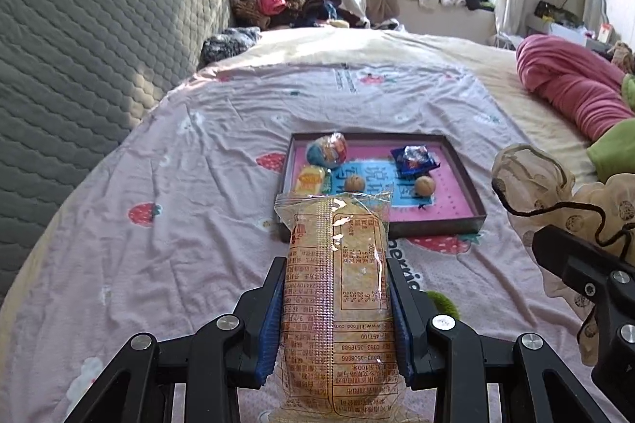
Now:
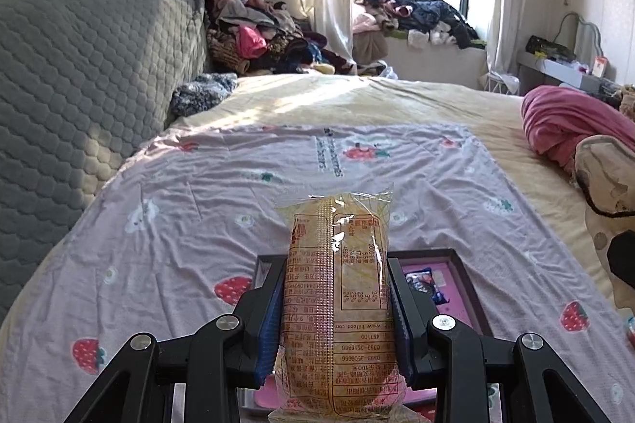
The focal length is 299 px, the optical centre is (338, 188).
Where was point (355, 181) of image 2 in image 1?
[367, 95]
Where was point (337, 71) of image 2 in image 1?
[351, 26]
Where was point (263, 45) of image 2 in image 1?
[282, 2]
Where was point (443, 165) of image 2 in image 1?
[441, 89]
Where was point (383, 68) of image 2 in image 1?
[395, 25]
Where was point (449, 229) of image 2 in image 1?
[443, 128]
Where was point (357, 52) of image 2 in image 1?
[370, 12]
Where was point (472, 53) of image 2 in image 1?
[481, 15]
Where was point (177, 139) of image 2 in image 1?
[214, 73]
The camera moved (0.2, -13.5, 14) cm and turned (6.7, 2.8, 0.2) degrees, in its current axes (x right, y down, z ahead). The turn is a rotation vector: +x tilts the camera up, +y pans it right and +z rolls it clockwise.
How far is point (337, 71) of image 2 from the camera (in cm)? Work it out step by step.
In image 1: (351, 26)
Lens distortion: too large to triangulate
Depth ≈ 199.1 cm
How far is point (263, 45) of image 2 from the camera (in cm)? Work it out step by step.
In image 1: (282, 2)
Lens distortion: too large to triangulate
Depth ≈ 146.3 cm
